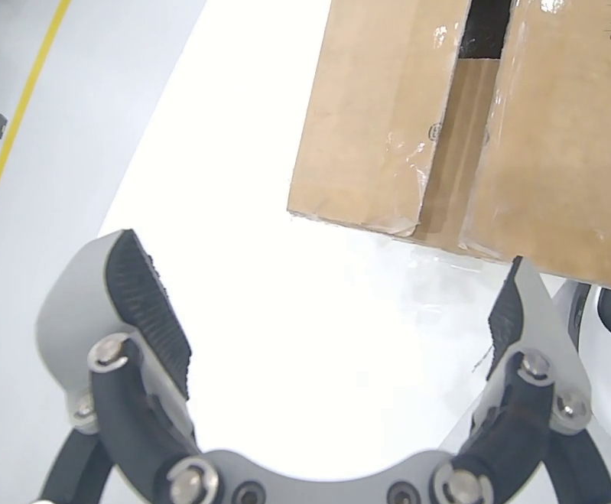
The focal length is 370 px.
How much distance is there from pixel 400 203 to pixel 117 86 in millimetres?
1735

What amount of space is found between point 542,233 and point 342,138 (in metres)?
0.140

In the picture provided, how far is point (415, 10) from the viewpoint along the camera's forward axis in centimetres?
21.9

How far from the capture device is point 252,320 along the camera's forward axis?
0.488 metres

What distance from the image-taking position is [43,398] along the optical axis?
1.730m

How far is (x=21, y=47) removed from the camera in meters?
1.956

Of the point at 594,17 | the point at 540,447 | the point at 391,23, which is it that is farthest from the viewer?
the point at 391,23

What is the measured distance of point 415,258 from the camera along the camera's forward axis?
1.286ft

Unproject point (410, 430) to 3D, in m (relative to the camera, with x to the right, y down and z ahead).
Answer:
(0.114, 0.195, 0.392)

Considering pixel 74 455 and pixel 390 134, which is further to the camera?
pixel 390 134

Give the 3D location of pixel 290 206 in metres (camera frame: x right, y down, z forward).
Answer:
(-0.011, -0.035, 0.278)

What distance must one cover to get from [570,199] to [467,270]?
0.189m

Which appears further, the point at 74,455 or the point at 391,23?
the point at 391,23

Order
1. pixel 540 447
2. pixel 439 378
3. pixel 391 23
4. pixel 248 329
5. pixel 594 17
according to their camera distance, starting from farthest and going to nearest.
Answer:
pixel 248 329, pixel 439 378, pixel 391 23, pixel 594 17, pixel 540 447

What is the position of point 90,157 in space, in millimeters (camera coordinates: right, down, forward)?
(-943, -413, 1624)

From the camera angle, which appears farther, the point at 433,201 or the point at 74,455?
the point at 433,201

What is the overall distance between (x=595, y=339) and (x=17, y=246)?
2332 millimetres

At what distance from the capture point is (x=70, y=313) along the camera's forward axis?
9.0cm

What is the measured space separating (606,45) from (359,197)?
163mm

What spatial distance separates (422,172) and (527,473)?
17.9 cm

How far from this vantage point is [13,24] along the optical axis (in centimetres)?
201.6

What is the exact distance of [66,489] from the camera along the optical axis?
0.074 m

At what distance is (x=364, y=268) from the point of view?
420 millimetres
